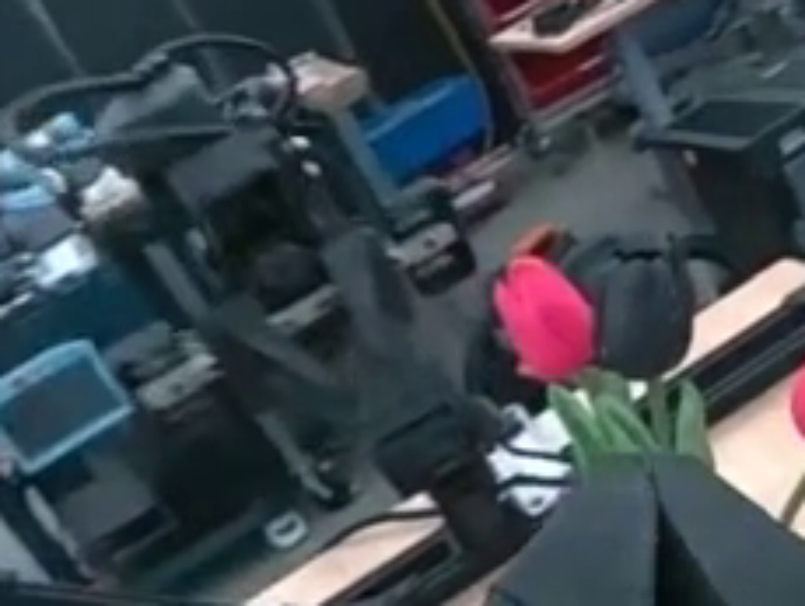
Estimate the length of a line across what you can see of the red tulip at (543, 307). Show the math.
Physical span ≈ 4.9 cm
Endpoints: (522, 256), (571, 376)
Span in the image = √((571 − 522)² + (376 − 256)²) = 130 px
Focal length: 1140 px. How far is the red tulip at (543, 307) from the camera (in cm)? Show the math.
Distance from the camera = focal length × physical span / span in the image = 1140 × 4.9 / 130 = 43.0 cm
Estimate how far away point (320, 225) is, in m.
0.575
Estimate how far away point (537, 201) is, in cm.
419.6
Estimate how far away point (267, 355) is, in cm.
55.3
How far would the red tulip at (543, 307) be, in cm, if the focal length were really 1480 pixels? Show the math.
Distance from the camera = focal length × physical span / span in the image = 1480 × 4.9 / 130 = 55.8 cm
